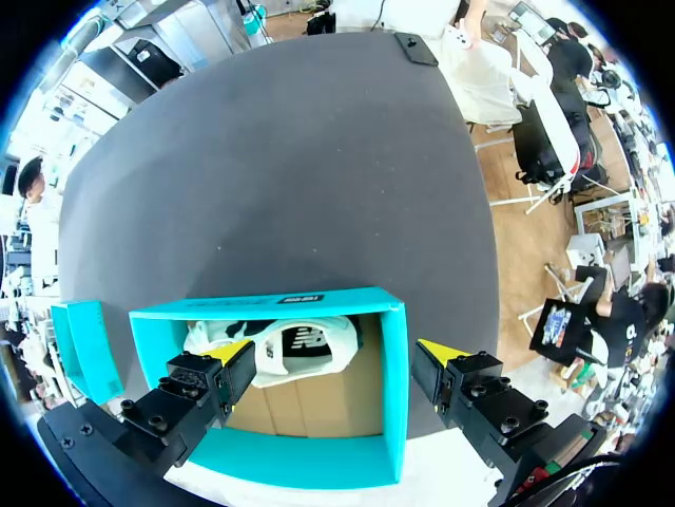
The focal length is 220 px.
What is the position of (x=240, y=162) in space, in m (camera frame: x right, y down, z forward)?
(-0.173, -0.177, 0.357)

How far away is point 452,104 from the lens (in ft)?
1.129

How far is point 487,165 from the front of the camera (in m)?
1.105

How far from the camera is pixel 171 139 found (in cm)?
36.8

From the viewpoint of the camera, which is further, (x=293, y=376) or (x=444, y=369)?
(x=293, y=376)

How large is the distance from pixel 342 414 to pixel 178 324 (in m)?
0.340

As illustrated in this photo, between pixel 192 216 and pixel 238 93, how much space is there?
293 mm

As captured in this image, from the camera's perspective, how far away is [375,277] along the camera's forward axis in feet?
1.123

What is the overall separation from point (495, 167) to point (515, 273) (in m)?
0.698

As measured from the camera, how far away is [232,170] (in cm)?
35.7

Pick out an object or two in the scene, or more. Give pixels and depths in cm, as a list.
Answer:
- white shoe [301,346]: 29.5 cm

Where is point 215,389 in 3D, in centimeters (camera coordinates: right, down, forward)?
(-4.5, 4.9, 6.5)

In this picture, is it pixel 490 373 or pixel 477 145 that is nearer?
pixel 490 373

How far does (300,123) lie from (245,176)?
14.2 cm

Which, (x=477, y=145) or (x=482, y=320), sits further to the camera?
(x=477, y=145)

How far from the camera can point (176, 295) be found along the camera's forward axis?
35.6 cm

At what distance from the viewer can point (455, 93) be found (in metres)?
0.731

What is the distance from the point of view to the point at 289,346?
29.5cm
